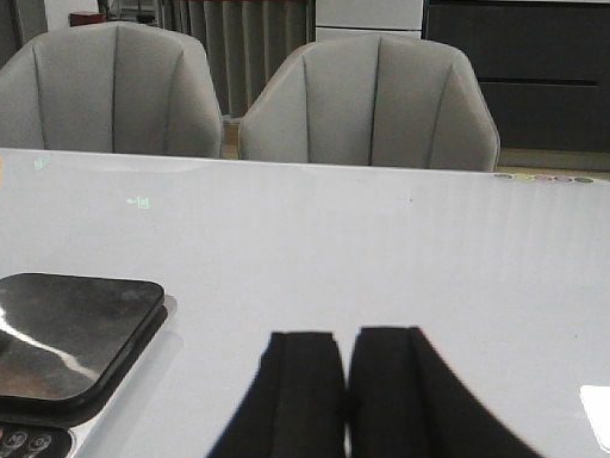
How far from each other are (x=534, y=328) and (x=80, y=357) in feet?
1.15

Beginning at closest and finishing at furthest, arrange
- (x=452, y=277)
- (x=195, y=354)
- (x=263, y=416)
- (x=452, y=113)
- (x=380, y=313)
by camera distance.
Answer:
(x=263, y=416) → (x=195, y=354) → (x=380, y=313) → (x=452, y=277) → (x=452, y=113)

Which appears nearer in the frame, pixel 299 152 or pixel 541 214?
pixel 541 214

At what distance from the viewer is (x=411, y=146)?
113.4 cm

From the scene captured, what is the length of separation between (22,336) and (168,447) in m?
0.13

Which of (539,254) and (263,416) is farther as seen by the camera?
(539,254)

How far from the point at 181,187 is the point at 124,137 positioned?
50.2 cm

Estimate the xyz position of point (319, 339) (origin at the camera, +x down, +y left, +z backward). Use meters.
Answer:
(0.024, -0.003, -0.127)

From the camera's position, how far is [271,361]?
0.384 ft

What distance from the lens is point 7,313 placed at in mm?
437

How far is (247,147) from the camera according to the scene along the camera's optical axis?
1.11 metres

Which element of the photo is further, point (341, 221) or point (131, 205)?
point (131, 205)

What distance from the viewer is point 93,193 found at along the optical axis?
773mm

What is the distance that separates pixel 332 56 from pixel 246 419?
44.37 inches

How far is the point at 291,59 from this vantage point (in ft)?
3.82

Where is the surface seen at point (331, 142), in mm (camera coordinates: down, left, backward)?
(-174, -54, -1172)

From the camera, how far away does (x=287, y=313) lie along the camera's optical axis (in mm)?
508

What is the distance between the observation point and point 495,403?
1.321 feet

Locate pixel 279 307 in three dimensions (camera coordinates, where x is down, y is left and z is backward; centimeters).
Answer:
(6.8, 2.2, -51.6)

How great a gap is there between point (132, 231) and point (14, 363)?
0.29 metres

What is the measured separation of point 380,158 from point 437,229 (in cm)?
51.9

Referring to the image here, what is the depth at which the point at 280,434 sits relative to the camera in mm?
92

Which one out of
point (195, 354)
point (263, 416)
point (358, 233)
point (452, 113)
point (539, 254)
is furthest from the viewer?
point (452, 113)
